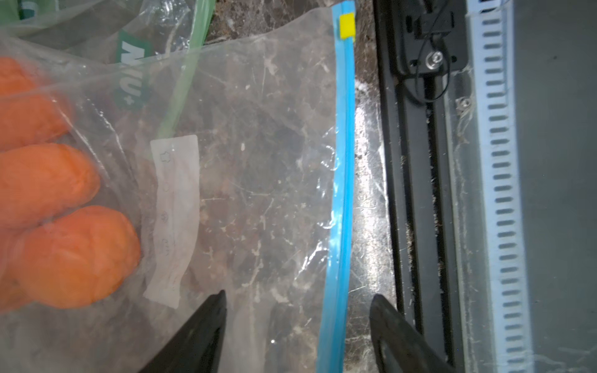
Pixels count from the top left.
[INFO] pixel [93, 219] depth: 17.0 centimetres.
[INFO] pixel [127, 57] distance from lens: 21.0 centimetres.
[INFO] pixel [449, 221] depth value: 21.3 centimetres.
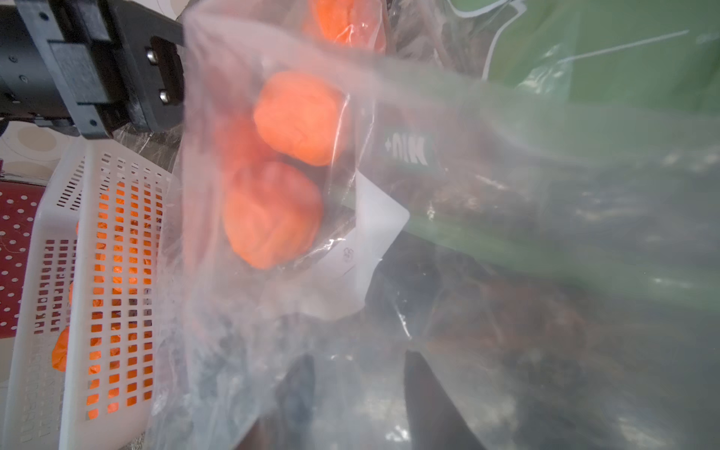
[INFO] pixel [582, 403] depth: 11.7 centimetres.
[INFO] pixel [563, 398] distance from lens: 12.1 centimetres.
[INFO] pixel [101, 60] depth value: 14.3 centimetres.
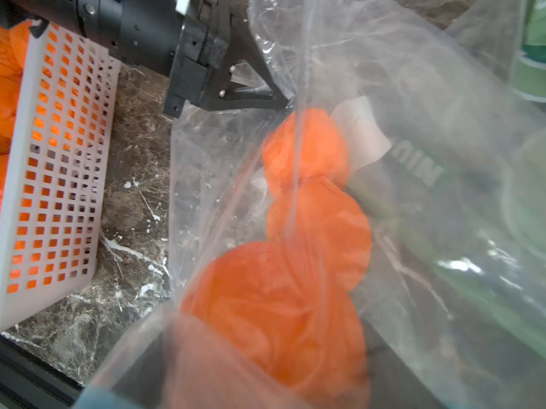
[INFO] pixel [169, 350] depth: 8.1 centimetres.
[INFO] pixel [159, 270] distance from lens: 24.7 centimetres.
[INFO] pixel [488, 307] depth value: 17.9 centimetres.
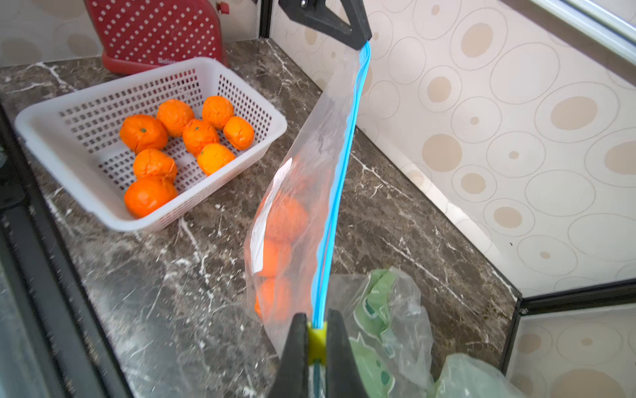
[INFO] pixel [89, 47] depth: 58.0 centimetres.
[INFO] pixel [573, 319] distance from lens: 50.5 centimetres.
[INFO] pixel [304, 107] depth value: 69.7 centimetres.
